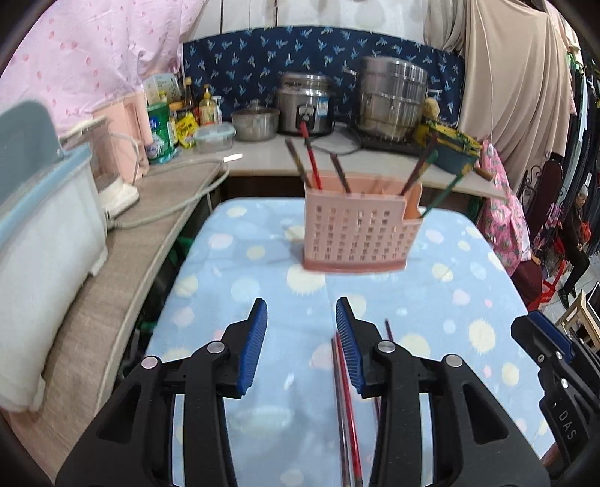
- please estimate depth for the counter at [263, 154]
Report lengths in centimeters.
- 69.3 centimeters
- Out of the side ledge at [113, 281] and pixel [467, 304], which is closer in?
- The side ledge at [113, 281]
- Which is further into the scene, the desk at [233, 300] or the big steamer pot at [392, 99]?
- The big steamer pot
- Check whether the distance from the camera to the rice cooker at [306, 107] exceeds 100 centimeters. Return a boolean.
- False
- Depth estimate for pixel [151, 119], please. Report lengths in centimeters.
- 53.0 centimeters
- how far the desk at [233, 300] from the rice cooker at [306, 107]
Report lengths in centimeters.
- 73.1 centimeters
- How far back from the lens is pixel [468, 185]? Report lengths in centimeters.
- 64.2 centimeters
